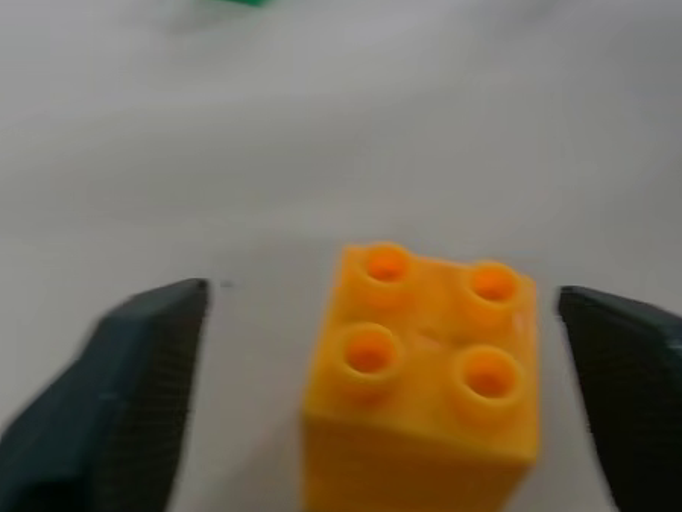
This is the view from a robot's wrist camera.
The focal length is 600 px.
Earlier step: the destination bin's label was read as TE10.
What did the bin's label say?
It said TE10.
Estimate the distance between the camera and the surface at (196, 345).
9.9 centimeters
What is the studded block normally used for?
It is normally used for building things by stacking it with other toy bricks.
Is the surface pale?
Yes, the surface is a pale grey or white.
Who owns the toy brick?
I can't tell from the photo who owns it.
